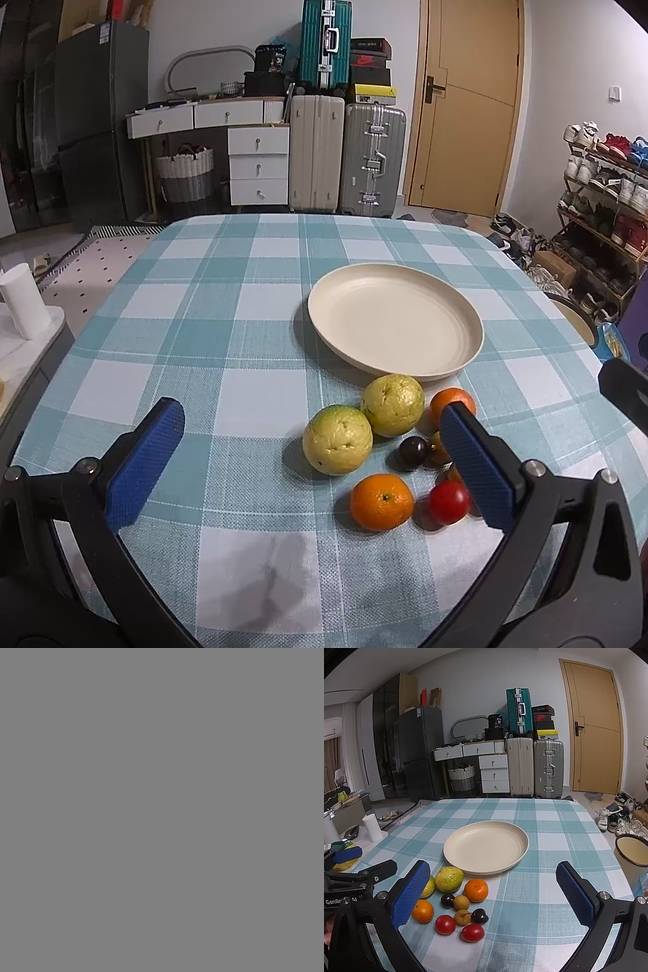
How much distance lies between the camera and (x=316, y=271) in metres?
0.42

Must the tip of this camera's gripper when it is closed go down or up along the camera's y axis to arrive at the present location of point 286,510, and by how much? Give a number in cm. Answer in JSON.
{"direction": "down", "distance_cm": 9.8}

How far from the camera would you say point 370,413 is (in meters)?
0.21

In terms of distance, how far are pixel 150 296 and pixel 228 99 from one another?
1.52 meters

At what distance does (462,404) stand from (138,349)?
0.30m

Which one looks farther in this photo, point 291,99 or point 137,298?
point 291,99

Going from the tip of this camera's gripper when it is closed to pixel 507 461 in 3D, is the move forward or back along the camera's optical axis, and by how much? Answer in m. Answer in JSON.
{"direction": "back", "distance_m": 0.063}

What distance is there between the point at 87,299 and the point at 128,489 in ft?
4.57

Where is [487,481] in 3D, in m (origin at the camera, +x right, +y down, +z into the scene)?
(0.047, 0.045, 0.070)

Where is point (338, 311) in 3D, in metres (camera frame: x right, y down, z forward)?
(0.017, -0.014, 0.348)

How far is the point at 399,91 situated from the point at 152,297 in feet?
7.17

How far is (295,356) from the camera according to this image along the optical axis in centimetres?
29.6

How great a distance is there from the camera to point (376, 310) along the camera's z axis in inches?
14.04

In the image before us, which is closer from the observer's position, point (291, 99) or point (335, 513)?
point (335, 513)

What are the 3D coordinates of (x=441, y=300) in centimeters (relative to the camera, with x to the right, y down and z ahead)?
(15.1, -2.9, 37.4)

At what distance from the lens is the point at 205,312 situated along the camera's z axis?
0.34m

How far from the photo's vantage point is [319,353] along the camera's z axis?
302mm

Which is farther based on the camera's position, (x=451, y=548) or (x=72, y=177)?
(x=72, y=177)

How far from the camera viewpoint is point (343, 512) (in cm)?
18.2

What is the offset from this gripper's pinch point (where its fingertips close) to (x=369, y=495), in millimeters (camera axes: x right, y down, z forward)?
(34, 75, 33)

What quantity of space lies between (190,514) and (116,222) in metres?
2.04

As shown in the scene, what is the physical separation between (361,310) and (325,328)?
0.184 feet

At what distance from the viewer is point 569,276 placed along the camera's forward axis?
1239 millimetres

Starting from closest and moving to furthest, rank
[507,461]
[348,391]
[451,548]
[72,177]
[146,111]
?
[507,461] < [451,548] < [348,391] < [146,111] < [72,177]

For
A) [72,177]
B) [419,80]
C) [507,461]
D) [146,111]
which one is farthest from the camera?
[419,80]

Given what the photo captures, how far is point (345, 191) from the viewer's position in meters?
1.67

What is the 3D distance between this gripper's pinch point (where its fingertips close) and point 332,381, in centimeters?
14.7
